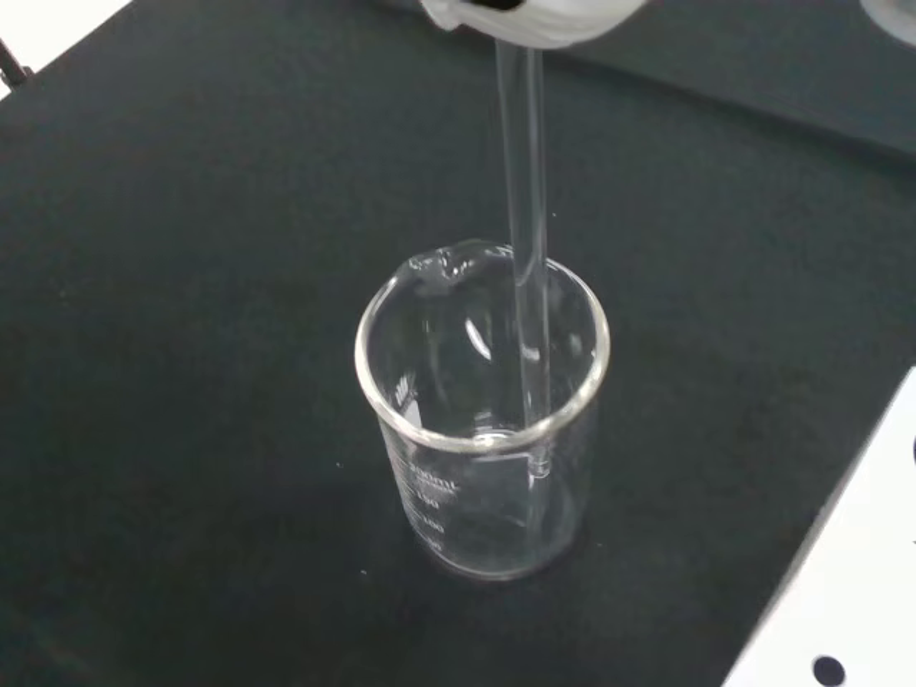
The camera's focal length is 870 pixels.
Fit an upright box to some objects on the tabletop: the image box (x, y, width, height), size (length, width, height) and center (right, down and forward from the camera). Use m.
clear glass beaker: [355, 240, 255, 340], [0.067, 0.065, 0.096], [0.009, 0.027, 0.270] m

